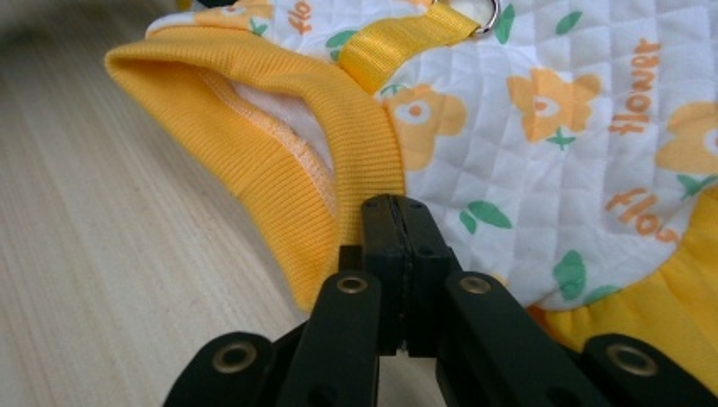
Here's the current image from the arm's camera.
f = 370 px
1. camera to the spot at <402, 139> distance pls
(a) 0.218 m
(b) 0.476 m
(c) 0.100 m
c
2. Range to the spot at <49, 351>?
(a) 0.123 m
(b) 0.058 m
a
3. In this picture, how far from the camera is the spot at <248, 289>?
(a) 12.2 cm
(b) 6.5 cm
a
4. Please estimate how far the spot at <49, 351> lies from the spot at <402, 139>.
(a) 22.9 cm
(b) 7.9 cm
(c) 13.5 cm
c
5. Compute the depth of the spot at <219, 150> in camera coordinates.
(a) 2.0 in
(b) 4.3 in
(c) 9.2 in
b
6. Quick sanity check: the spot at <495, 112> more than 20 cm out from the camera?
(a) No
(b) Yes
a
